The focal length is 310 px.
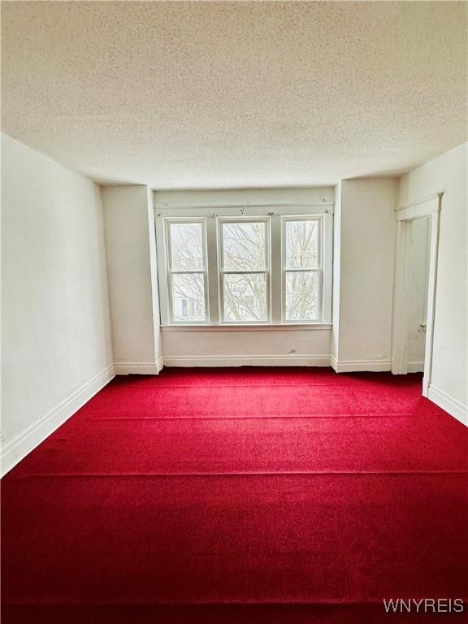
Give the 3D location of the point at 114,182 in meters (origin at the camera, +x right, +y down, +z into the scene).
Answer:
(-1.45, -1.58, 3.74)

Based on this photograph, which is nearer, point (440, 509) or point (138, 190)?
point (440, 509)

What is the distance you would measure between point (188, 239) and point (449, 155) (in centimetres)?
307

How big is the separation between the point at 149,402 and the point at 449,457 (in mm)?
2745

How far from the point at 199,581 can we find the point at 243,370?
294 centimetres

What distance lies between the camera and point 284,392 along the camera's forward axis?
3.52 m

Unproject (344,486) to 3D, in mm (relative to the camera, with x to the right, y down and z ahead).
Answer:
(728, 1153, 2029)

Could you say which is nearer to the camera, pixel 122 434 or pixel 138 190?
pixel 122 434

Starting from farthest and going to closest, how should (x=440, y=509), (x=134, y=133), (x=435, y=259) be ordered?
1. (x=435, y=259)
2. (x=134, y=133)
3. (x=440, y=509)

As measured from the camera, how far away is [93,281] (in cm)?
368

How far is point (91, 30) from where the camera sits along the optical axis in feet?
4.41

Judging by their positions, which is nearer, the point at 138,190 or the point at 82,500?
the point at 82,500

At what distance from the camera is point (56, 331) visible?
2900 mm

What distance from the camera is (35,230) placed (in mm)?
2629

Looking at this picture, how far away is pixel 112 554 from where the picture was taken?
1581 mm

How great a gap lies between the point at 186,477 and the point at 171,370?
7.67 feet

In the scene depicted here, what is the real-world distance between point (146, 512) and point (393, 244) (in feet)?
12.6

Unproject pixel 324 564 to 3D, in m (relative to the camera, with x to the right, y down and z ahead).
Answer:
(0.44, 1.24, 1.50)

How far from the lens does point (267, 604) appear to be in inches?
52.7

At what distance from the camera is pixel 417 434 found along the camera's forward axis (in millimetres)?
2621

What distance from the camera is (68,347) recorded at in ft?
10.2

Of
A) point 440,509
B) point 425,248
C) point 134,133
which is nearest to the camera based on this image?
point 440,509

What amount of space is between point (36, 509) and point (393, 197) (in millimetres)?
4587
